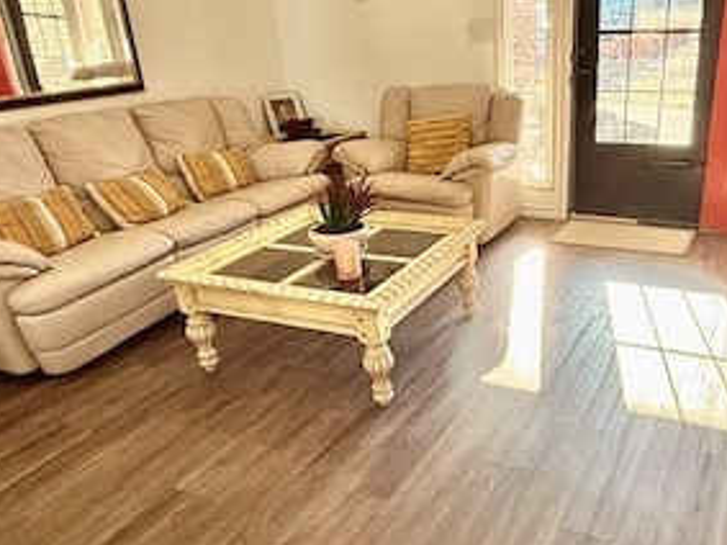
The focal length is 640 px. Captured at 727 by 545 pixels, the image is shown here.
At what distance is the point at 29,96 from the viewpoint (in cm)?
360

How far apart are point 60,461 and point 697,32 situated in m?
3.76

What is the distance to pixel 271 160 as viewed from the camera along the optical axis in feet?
13.6

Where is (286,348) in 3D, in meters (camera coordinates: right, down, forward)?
(-0.29, 0.35, 2.92)

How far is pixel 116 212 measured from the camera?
11.1 ft

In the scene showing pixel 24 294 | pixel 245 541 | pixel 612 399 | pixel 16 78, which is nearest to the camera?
pixel 245 541

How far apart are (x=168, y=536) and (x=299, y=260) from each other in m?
1.18

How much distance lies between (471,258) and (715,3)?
217 cm

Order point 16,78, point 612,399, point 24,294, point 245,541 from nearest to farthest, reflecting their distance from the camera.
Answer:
point 245,541 < point 612,399 < point 24,294 < point 16,78

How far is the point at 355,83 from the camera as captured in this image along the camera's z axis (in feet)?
15.8

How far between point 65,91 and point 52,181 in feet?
1.88

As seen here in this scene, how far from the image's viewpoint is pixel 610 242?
3.69 m

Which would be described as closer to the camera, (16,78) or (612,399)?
(612,399)

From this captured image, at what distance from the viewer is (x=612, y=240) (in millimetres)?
3724

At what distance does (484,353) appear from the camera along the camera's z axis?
2621 mm

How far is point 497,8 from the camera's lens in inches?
161

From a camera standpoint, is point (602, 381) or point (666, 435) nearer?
point (666, 435)

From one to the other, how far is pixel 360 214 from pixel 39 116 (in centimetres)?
199

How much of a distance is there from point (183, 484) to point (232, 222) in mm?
1633

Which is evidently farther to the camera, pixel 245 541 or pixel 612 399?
pixel 612 399

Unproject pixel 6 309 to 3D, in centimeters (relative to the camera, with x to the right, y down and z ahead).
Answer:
(-128, 17, 274)

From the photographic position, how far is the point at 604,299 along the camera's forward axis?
2.97 meters

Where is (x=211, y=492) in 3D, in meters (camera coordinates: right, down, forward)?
(-0.43, 0.68, 2.04)
